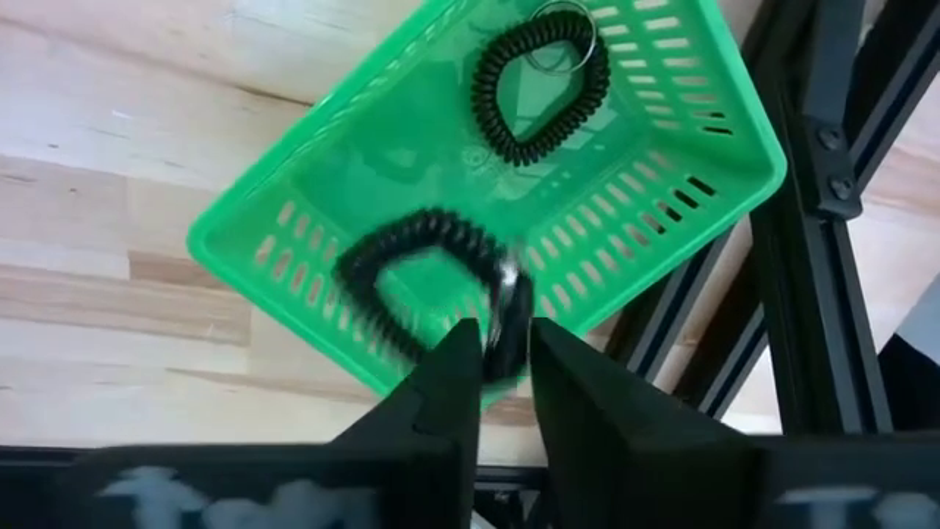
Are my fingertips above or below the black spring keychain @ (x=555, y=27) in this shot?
below
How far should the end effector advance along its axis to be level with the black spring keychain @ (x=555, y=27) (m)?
about 0.086 m
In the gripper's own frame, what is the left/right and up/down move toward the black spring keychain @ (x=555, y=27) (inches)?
0.8 in to the right / 2.9 in up
